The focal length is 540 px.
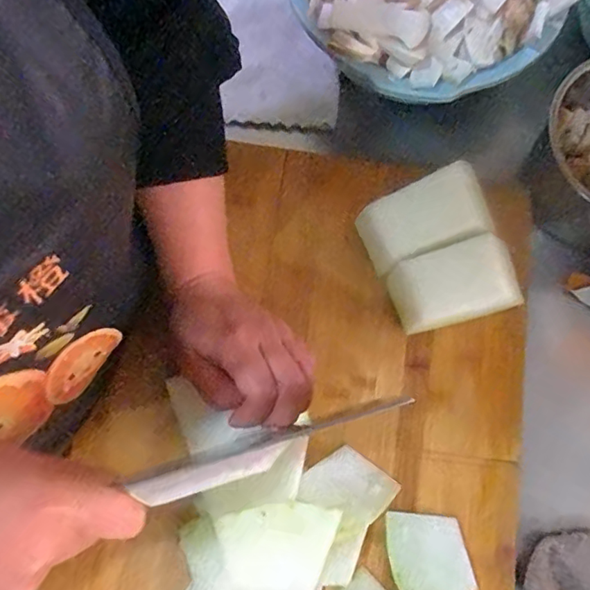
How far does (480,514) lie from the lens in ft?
1.227

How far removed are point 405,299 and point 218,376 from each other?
144 mm

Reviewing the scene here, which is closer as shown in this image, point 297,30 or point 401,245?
point 401,245

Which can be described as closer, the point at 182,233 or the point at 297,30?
the point at 182,233

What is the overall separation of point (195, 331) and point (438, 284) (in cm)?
16.4

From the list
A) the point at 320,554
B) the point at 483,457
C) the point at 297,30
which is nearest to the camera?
the point at 320,554

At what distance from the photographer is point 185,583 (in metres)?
0.373

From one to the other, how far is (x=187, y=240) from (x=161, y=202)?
30 mm

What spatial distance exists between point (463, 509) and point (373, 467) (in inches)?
2.74

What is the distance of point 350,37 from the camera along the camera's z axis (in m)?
0.352

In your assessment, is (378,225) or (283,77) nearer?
(378,225)

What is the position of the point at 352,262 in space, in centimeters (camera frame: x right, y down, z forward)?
(4.5, -2.6, 41.9)

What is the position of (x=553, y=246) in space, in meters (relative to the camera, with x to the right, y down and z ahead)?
(0.217, -0.041, 0.438)

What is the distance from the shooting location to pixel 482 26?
376 millimetres

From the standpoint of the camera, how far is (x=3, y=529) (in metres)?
0.223

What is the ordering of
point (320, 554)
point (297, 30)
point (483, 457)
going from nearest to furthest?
point (320, 554), point (483, 457), point (297, 30)

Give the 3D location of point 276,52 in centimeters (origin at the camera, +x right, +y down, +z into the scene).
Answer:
(-1.6, -21.4, 47.4)

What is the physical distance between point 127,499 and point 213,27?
26.4cm

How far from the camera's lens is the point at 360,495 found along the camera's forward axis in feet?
1.200

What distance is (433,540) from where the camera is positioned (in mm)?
364

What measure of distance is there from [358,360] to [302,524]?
0.389 ft

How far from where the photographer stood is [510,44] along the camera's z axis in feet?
1.256

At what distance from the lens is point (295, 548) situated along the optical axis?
34.2cm
